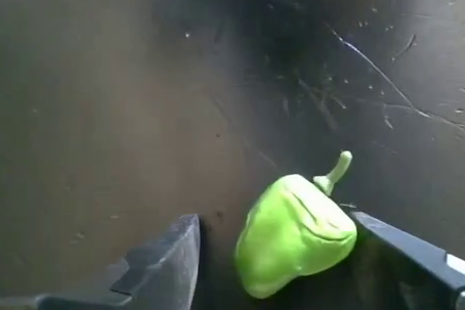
the green pepper at (293, 234) from gripper fingertips - 1.7 cm
